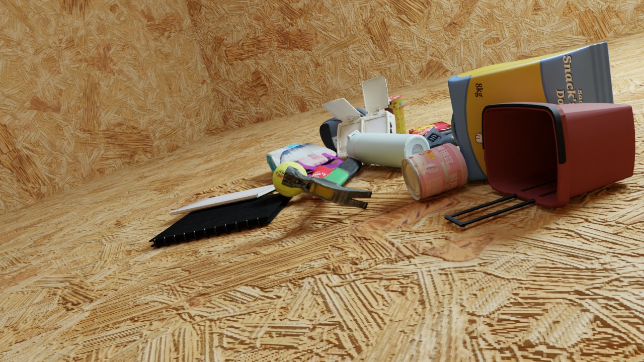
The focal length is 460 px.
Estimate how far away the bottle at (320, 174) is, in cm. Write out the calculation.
Endpoints: (327, 167), (312, 197)
Actual span ≈ 6.3 cm
Span in the image = √((327 − 312)² + (197 − 167)²) = 34 px
Distance = focal length × actual span ÷ span in the image = 460 × 6.3 ÷ 34 = 85.2 cm
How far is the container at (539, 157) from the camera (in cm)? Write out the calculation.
Endpoints: (445, 217), (630, 107)
Actual span ≈ 25.8 cm
Span in the image = √((630 − 445)² + (217 − 107)²) = 215 px
Distance = focal length × actual span ÷ span in the image = 460 × 25.8 ÷ 215 = 55.2 cm
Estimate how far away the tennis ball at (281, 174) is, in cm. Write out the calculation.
Endpoints: (289, 161), (289, 197)
Actual span ≈ 6.6 cm
Span in the image = 197 − 161 = 36 px
Distance = focal length × actual span ÷ span in the image = 460 × 6.6 ÷ 36 = 84.3 cm
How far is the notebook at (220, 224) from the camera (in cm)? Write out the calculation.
Endpoints: (155, 236), (284, 207)
Actual span ≈ 24.6 cm
Span in the image = √((284 − 155)² + (236 − 207)²) = 132 px
Distance = focal length × actual span ÷ span in the image = 460 × 24.6 ÷ 132 = 85.7 cm
